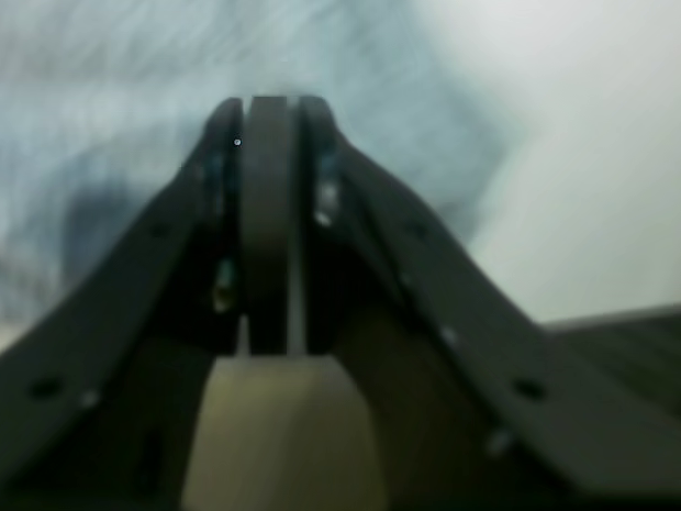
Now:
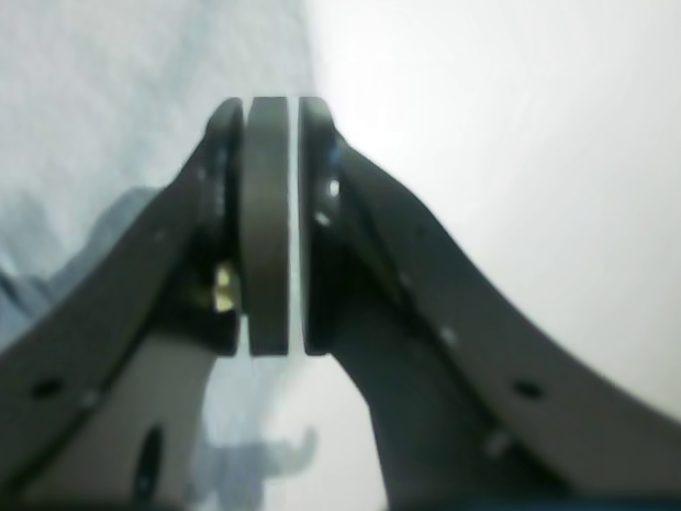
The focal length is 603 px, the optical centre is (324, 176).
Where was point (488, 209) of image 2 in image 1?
out of view
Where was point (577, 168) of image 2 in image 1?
out of view
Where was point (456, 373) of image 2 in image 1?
on the gripper
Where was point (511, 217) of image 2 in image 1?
out of view
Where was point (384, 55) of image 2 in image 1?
out of view
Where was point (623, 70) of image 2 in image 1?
out of view
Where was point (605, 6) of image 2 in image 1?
out of view
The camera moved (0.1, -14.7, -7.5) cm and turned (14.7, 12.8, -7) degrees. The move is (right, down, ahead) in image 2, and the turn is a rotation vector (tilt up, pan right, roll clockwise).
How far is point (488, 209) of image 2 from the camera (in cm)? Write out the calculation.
Same point in image 1: out of view, so can't triangulate
Depth ≈ 27.4 cm
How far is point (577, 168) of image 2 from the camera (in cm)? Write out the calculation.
Same point in image 1: out of view, so can't triangulate
Depth ≈ 29.7 cm
